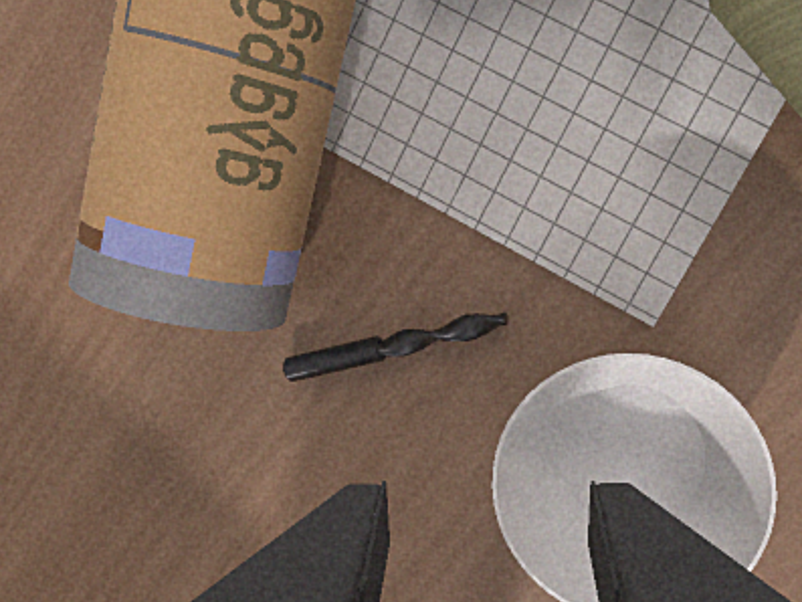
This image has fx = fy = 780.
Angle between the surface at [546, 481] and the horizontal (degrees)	59 deg
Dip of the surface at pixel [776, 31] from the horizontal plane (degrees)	57 deg
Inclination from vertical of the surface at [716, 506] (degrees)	30 deg
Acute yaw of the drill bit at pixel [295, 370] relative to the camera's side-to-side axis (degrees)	15 deg
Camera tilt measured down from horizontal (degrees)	72 deg
